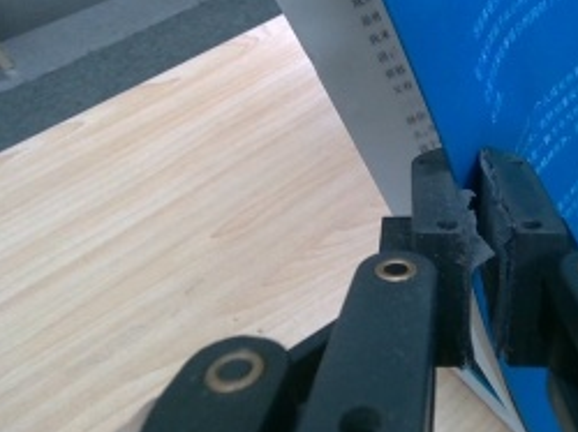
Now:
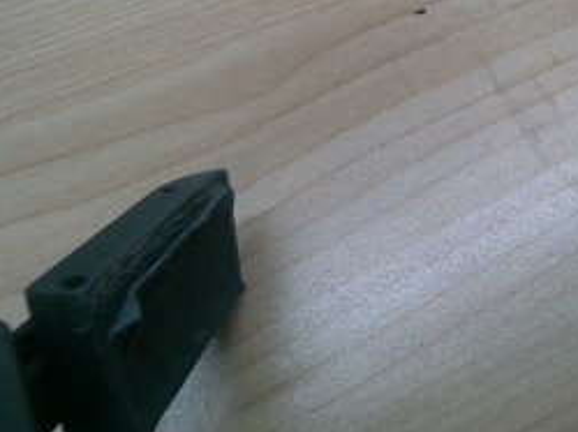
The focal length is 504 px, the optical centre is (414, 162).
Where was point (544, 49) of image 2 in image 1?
out of view
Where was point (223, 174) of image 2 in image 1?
on the gripper
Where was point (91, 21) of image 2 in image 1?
out of view
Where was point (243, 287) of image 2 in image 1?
out of view
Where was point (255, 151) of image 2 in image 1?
out of view
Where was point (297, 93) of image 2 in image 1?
out of view
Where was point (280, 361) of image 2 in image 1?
out of view
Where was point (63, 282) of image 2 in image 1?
on the gripper
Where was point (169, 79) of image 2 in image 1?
out of view
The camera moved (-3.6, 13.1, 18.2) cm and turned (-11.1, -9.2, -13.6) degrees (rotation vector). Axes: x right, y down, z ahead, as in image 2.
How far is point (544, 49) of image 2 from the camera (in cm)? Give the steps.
Match in image 1: out of view, so can't triangulate
Estimated depth: about 12.3 cm
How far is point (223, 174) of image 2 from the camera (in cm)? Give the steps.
Match in image 1: it moves with the camera, so can't triangulate
Estimated depth: about 8.4 cm
